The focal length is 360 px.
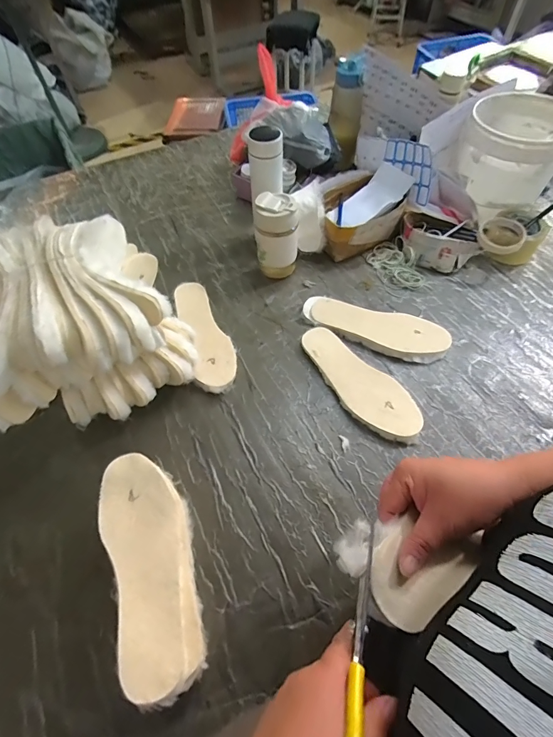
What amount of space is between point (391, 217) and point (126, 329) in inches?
23.38

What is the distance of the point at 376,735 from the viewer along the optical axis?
22.6 centimetres

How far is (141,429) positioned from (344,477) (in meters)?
0.327

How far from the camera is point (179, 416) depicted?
0.600 meters

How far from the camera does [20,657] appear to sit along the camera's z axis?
1.384 feet

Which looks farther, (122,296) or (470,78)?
(470,78)

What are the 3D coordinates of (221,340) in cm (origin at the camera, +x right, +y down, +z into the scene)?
(-10.0, -5.1, 66.6)

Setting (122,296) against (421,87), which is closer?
(122,296)

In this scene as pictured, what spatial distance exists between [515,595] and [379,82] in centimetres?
103.2

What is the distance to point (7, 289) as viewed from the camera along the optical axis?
0.436m

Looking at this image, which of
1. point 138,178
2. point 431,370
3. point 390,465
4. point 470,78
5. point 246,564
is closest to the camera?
point 246,564

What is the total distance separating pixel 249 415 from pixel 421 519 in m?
0.351

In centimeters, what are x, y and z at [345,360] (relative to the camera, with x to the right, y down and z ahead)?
(11.9, -1.5, 62.7)

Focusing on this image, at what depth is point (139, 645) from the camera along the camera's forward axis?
1.204 feet

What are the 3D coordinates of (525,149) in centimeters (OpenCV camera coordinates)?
(46.3, -40.7, 67.8)

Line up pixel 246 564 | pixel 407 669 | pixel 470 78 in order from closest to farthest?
pixel 407 669 → pixel 246 564 → pixel 470 78

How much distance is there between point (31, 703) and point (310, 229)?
32.07 inches

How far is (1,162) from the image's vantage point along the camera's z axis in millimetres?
1342

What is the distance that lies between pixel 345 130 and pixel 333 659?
1005 millimetres

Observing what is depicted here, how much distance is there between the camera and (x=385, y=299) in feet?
2.421

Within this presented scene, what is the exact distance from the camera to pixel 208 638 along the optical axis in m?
0.429

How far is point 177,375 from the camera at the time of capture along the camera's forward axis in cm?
57.5
